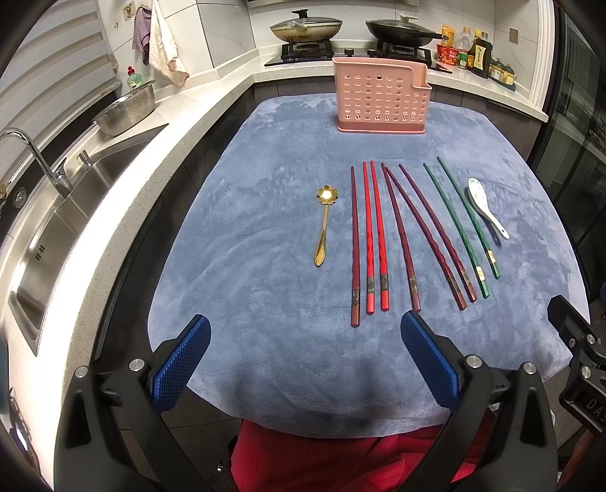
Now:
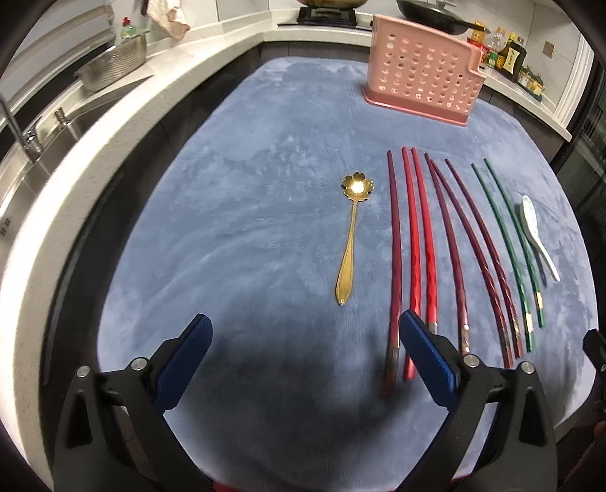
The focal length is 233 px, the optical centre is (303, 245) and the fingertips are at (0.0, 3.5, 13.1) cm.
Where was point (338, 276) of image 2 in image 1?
[316, 251]
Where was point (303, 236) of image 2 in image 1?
[293, 230]
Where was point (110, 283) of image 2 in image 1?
[159, 277]
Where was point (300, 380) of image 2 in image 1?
[295, 315]
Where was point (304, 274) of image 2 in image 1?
[294, 252]
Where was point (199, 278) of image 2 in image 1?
[227, 263]
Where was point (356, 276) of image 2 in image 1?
[328, 250]
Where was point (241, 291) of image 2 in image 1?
[255, 267]
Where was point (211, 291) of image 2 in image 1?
[235, 270]
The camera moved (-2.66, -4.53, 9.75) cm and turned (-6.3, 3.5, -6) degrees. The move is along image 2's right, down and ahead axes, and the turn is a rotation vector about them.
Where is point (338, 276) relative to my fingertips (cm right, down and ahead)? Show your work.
Match in image 1: (316, 251)
Lens distortion: small
Corrected for the turn = (316, 251) rotated by (6.3, -3.5, 6) degrees = (302, 226)
Parallax in y = 226 - 276 = -50 px
Pixels from centre = 226 - 245 = -19 px
Depth = (focal length · move down - pixels from centre · move ahead) / parallax = (233 · (-4.53) - (-19) · 9.75) / (-50) = (-1055.49 - (-185.25)) / (-50) = -870.24 / (-50) = 17.4 cm
Right of the camera = (x - centre x) · depth / focal length = (338 - 303) · 17.4 / 233 = 2.6 cm
Down from the camera = (y - centre y) · depth / focal length = (276 - 245) · 17.4 / 233 = 2.3 cm
From the fingertips = (right, down, depth) - fingertips = (2.6, 2.3, 17.4) - (0.0, 3.5, 13.1) = (2.6, -1.2, 4.3) cm
Between the fingers? no
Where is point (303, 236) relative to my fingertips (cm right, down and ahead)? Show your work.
Match in image 1: (293, 230)
Lens distortion: small
Corrected for the turn = (293, 230) rotated by (6.3, -3.5, 6) degrees = (281, 202)
Parallax in y = 202 - 236 = -34 px
Pixels from centre = 202 - 245 = -43 px
Depth = (focal length · move down - pixels from centre · move ahead) / parallax = (233 · (-4.53) - (-43) · 9.75) / (-34) = (-1055.49 - (-419.25)) / (-34) = -636.24 / (-34) = 18.7 cm
Right of the camera = (x - centre x) · depth / focal length = (303 - 303) · 18.7 / 233 = 0.0 cm
Down from the camera = (y - centre y) · depth / focal length = (236 - 245) · 18.7 / 233 = -0.7 cm
From the fingertips = (right, down, depth) - fingertips = (0.0, -0.7, 18.7) - (0.0, 3.5, 13.1) = (0.0, -4.2, 5.6) cm
Between the fingers? no
